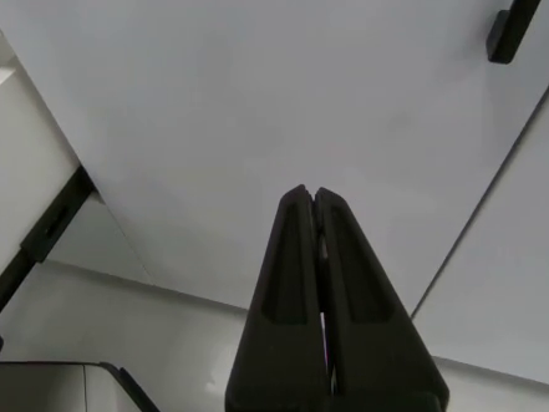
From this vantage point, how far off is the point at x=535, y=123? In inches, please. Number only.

10.3

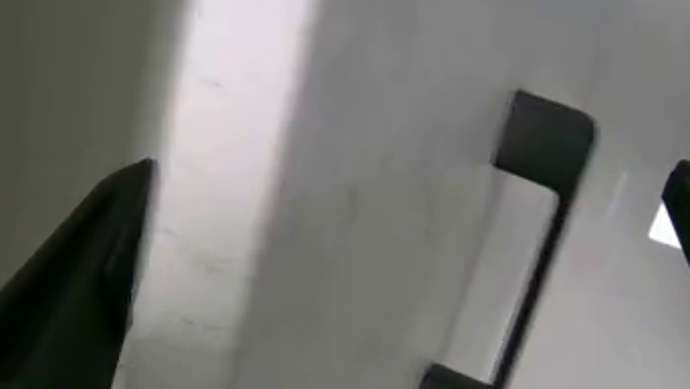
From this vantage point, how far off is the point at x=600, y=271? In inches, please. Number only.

23.0

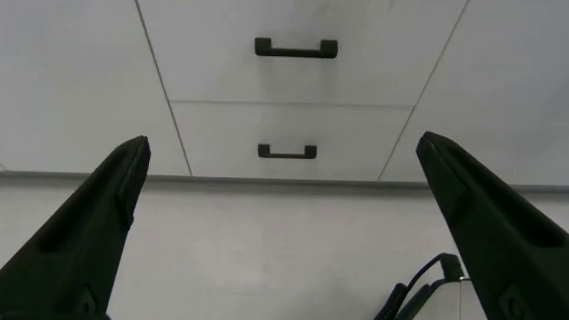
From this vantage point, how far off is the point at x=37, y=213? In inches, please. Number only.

29.4

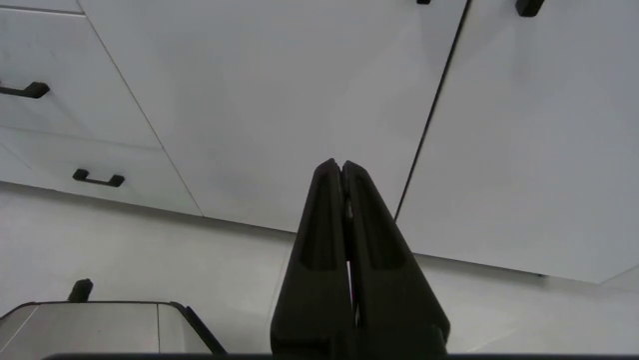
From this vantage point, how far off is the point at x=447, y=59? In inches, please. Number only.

12.9

